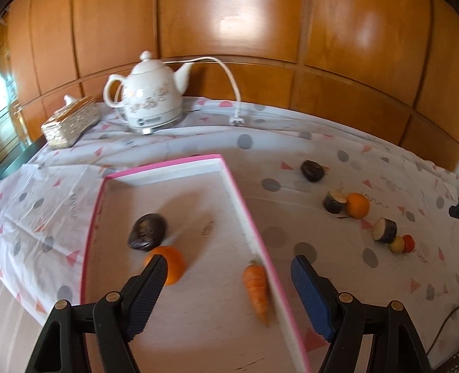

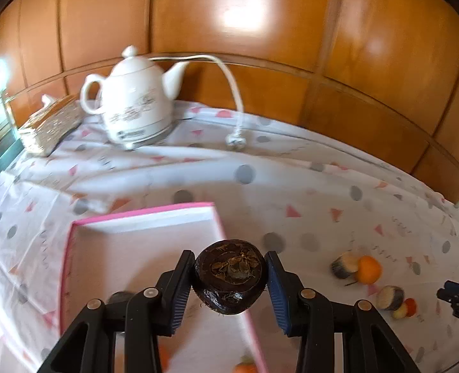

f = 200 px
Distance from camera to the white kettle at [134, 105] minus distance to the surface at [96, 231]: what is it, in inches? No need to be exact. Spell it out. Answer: four inches
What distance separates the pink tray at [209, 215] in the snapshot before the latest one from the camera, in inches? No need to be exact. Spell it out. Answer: ten inches
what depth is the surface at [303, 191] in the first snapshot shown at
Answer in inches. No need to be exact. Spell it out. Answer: eleven inches
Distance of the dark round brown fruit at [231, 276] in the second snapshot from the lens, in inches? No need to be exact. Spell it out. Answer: four inches
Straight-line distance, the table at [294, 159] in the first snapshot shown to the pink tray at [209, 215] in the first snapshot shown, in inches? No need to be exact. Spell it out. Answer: eight inches
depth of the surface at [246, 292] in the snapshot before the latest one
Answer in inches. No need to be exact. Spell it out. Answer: seven inches
